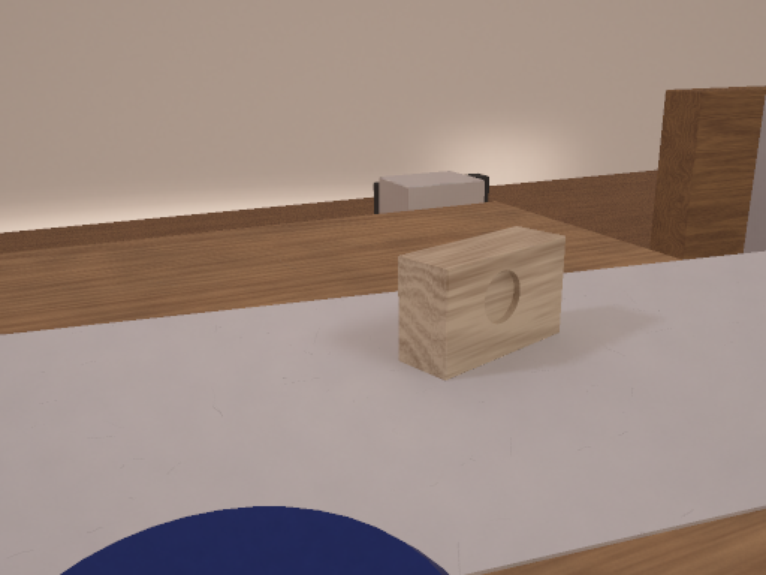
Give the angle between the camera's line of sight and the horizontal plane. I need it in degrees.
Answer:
About 18 degrees
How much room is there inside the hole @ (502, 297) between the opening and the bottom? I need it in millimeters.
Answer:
About 3 mm
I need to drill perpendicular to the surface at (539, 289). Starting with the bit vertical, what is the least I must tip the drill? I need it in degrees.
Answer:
About 90 degrees
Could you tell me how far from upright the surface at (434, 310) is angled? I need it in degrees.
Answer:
About 0 degrees
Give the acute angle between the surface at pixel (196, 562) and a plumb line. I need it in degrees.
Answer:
About 90 degrees
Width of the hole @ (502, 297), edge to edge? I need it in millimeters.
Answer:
About 23 mm
